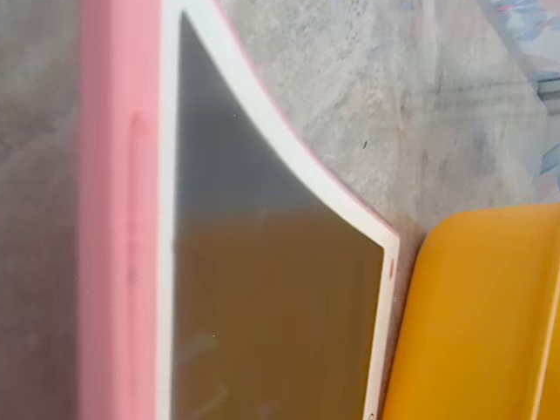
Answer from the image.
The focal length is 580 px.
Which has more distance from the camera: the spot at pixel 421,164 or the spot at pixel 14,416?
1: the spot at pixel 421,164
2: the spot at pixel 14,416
1
